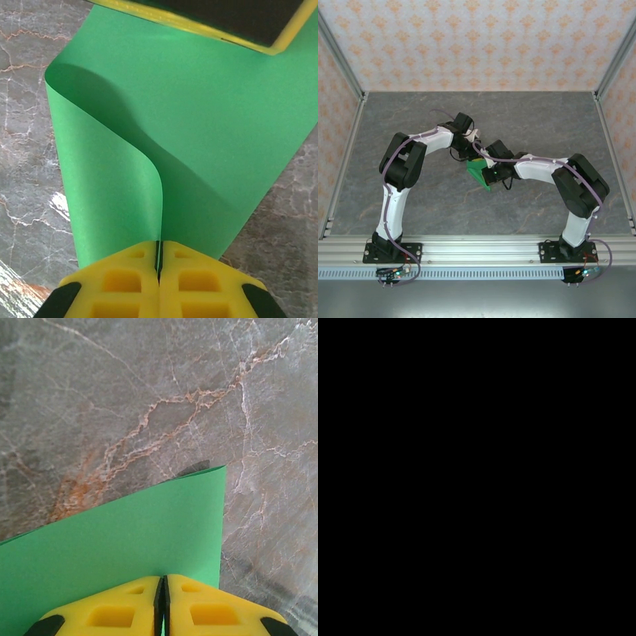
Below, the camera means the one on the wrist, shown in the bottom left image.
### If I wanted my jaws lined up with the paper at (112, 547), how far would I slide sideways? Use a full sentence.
I need to move sideways to line up with the paper at (112, 547), and the move is 13 mm left.

